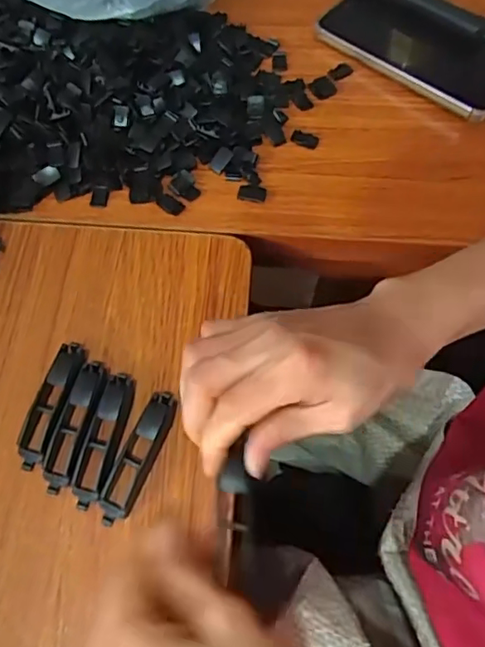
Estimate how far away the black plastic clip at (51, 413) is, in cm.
35.1
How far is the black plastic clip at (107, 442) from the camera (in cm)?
34.1
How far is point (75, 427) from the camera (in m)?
0.339
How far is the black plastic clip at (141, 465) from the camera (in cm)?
33.6
